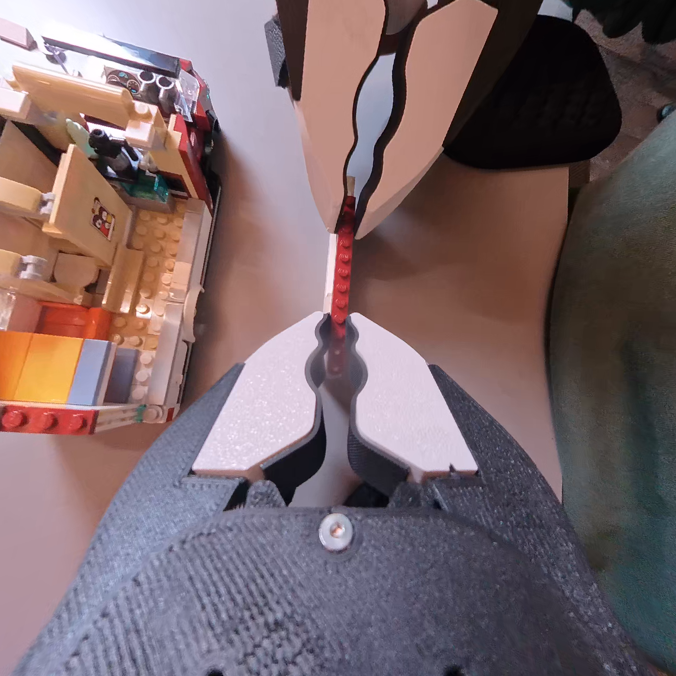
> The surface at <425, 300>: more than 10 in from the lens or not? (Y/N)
N
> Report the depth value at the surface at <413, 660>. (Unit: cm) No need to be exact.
4
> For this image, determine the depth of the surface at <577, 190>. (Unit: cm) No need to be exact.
24
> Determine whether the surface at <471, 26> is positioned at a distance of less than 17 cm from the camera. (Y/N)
Y
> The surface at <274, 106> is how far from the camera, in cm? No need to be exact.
19
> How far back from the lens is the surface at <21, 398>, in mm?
99
